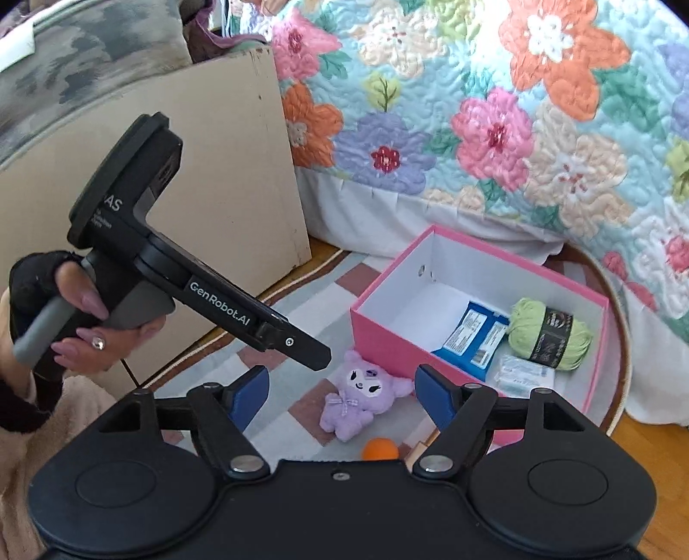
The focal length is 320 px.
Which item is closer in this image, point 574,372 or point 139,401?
point 139,401

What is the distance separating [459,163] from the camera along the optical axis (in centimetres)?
45.0

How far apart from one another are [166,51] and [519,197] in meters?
0.516

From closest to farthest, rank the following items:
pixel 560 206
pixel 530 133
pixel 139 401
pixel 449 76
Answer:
pixel 139 401 < pixel 530 133 < pixel 560 206 < pixel 449 76

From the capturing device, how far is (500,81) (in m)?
0.320

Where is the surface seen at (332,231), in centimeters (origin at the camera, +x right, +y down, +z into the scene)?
(-1.7, -12.4, 59.9)

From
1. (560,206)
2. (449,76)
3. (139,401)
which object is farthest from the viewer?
(449,76)

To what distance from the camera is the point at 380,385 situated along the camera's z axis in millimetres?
366

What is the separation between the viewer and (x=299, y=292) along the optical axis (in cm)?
54.7

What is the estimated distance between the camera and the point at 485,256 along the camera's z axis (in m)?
0.424

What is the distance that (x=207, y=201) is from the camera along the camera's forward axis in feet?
1.309

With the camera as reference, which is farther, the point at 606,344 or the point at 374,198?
the point at 374,198

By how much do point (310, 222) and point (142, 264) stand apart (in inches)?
19.74

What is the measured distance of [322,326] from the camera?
48.9 cm

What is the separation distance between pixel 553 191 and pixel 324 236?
0.423 m

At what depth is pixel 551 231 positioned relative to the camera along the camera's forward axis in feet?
1.279

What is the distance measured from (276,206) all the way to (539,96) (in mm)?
413

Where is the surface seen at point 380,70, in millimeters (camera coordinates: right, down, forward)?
(59, -345, 396)

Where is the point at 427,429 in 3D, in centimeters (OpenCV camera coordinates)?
(10.5, 16.1, 35.9)

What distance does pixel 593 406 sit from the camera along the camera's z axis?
32.8 centimetres

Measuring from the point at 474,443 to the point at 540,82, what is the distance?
1.265 feet

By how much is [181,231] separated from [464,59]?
1.585ft

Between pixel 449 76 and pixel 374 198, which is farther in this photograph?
pixel 374 198
